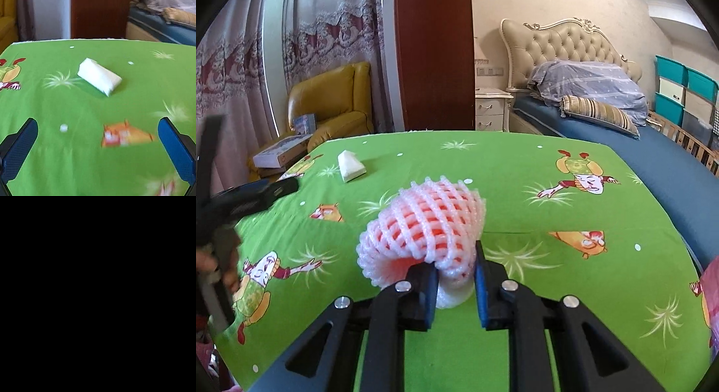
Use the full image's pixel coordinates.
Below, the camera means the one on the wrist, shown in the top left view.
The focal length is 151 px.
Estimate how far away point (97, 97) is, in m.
0.236
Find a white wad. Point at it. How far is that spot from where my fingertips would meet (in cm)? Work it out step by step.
Where the fingertips would meet: at (97, 117), depth ≈ 13.1 cm
White wad: at (99, 76), depth ≈ 24.5 cm
Ahead = object depth − fingertip depth = 24.5 − 13.1 = 11.4 cm
Right of the fingertips ≈ 0.3 cm
Down from the fingertips ≈ -3.8 cm
Straight-line distance = √(ahead² + right² + down²) = √(11.4² + 0.3² + (-3.8)²) = 12.0 cm
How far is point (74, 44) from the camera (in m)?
0.391
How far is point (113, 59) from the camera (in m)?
0.334
